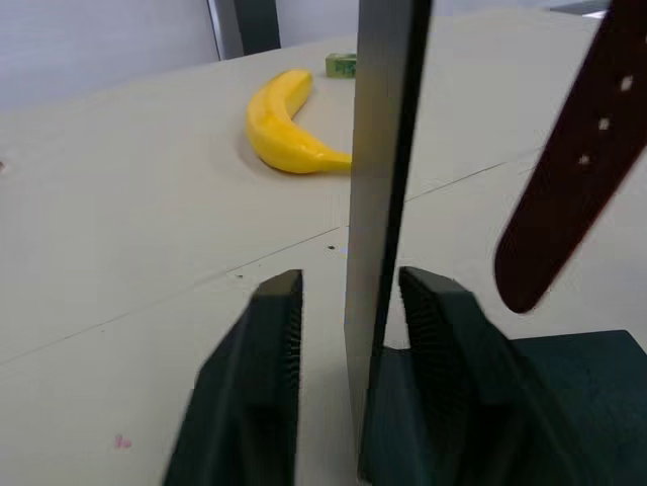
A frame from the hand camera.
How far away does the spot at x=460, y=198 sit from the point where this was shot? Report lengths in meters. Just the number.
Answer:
0.239
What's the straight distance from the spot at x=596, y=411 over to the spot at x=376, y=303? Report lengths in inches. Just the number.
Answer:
3.9
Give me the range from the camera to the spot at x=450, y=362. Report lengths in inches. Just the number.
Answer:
2.7
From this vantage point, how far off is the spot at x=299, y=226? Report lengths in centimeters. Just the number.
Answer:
23.8
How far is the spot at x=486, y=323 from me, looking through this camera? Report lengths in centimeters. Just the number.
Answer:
7.0
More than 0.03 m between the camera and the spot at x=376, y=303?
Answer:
Yes.
